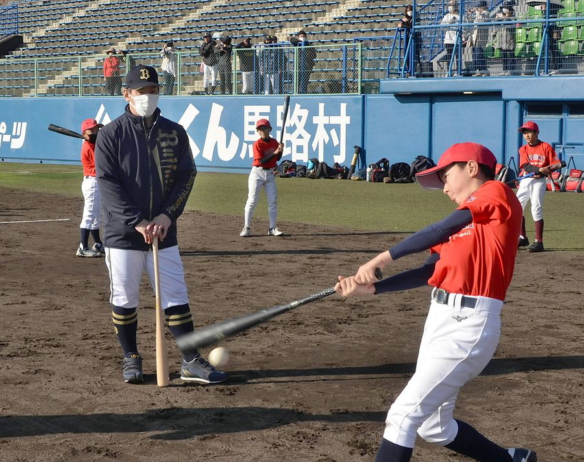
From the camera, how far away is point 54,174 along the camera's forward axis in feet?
93.4

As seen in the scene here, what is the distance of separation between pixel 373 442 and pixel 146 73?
3351mm

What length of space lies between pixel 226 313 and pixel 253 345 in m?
1.28

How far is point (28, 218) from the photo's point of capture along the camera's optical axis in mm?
16578

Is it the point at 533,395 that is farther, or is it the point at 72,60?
the point at 72,60

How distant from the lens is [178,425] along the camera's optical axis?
17.9 ft

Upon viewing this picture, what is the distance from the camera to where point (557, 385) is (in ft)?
21.0

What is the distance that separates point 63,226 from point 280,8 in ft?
71.9

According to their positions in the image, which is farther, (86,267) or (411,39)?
(411,39)

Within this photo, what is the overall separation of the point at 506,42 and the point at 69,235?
1436cm

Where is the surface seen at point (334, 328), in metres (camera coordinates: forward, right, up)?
(8.23, 0.43, -0.99)

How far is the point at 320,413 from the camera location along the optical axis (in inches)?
226

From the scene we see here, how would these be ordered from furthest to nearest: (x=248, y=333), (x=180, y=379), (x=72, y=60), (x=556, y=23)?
(x=72, y=60)
(x=556, y=23)
(x=248, y=333)
(x=180, y=379)

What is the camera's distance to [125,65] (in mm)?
31922

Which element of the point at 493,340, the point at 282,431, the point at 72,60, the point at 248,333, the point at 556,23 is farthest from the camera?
the point at 72,60

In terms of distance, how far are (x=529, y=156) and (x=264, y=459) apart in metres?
9.70

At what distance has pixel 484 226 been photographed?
4020 millimetres

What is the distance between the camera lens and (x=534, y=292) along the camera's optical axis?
987 centimetres

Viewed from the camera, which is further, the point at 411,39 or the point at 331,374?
the point at 411,39

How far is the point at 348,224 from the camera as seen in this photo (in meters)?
15.8

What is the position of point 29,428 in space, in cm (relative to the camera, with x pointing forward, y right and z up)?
(543, -177, -133)

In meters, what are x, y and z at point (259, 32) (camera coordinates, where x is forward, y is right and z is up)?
(34.41, -1.37, 8.49)

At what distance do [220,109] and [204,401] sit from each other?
78.7ft
